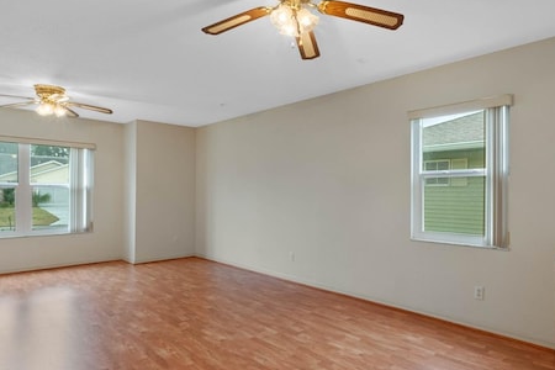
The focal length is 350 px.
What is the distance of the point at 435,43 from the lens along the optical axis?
2952 mm

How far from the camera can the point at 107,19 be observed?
281 centimetres

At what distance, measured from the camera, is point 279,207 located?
5366 mm

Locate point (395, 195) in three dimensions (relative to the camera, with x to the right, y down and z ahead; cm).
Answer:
(133, 12, 381)

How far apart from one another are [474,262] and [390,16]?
2.38 metres

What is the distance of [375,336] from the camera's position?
3.07 metres

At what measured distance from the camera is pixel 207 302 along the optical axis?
4.21 meters

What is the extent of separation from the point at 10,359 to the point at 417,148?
13.4ft

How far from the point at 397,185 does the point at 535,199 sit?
1344mm

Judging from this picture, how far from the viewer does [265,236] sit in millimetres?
5616

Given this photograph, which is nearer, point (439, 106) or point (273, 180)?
point (439, 106)

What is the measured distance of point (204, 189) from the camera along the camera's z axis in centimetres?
711

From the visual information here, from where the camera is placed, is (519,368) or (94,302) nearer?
(519,368)

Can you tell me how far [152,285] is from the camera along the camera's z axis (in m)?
5.05

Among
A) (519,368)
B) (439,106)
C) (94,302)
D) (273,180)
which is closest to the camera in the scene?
(519,368)

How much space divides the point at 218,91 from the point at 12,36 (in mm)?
2051

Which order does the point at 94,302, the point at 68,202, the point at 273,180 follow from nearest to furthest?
the point at 94,302, the point at 273,180, the point at 68,202

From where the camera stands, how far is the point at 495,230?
9.88 feet

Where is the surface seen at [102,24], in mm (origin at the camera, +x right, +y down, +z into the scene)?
(-1307, -1221, 2891)

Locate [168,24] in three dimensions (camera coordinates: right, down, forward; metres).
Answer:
(-0.82, -1.23, 2.85)

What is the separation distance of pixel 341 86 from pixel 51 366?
3887mm

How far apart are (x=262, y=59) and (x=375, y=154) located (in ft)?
5.41

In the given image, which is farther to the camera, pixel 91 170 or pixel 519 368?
pixel 91 170
